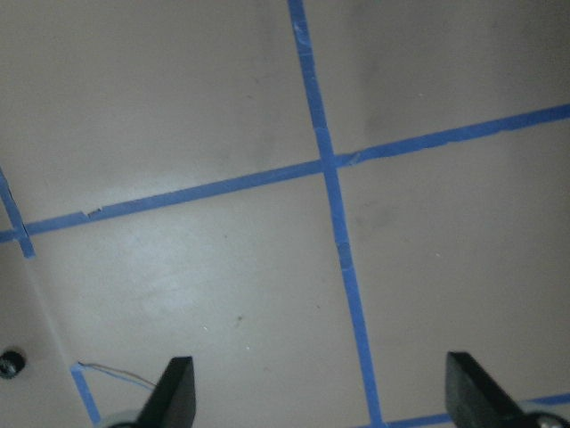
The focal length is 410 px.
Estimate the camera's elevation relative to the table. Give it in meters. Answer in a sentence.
It's 0.301 meters up.
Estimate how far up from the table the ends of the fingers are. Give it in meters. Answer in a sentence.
The tips are 0.163 meters up.
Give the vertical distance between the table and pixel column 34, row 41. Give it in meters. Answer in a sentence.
It's 0.000 meters up.
